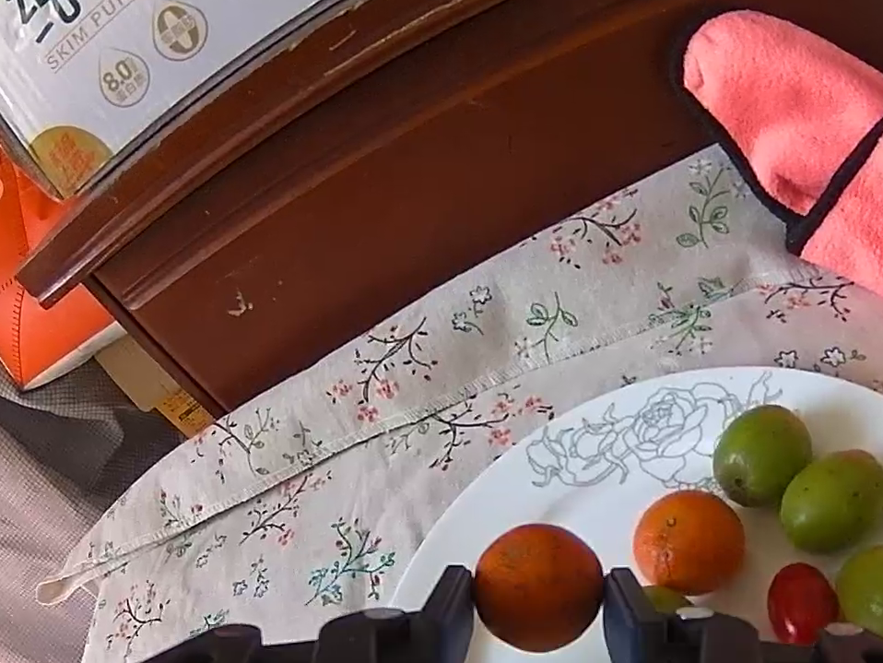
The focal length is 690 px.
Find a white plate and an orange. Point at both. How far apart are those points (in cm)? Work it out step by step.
White plate: at (587, 473), depth ≈ 24.9 cm
Orange: at (689, 536), depth ≈ 19.0 cm
Gap in the image plane ≈ 2.8 cm
Depth gap = 24.9 - 19.0 = 5.9 cm
Total distance = sqrt(gap in the image plane^2 + depth gap^2) = sqrt(2.8^2 + 5.9^2) = 6.5 cm
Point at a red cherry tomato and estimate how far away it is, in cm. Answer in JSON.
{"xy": [802, 598], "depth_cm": 17.0}
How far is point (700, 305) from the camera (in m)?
0.30
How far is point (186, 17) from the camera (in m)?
0.27
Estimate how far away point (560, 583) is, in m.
0.13
